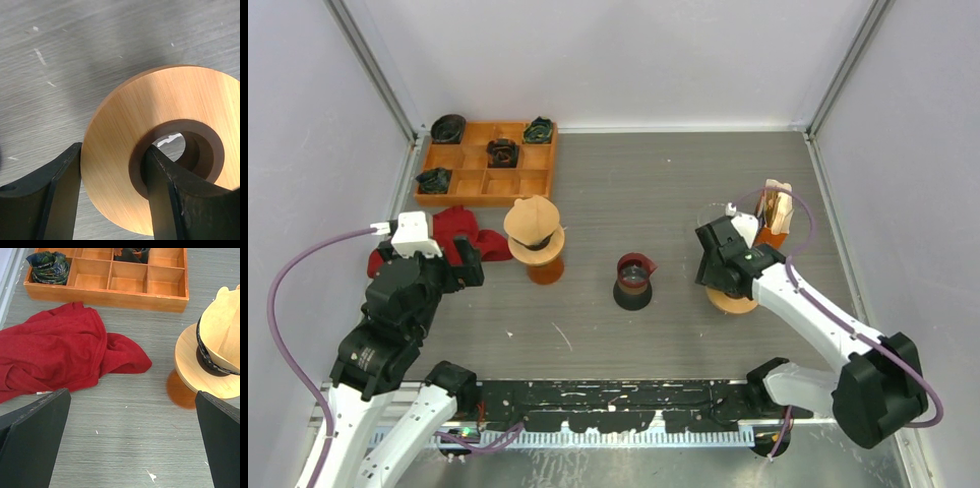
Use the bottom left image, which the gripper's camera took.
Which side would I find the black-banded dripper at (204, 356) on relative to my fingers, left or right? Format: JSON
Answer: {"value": "right"}
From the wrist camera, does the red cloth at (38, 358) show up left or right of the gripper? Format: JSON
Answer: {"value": "left"}
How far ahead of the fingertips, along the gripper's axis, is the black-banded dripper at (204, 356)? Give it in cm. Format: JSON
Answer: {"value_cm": 8.9}
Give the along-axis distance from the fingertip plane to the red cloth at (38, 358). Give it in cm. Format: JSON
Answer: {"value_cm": 16.7}
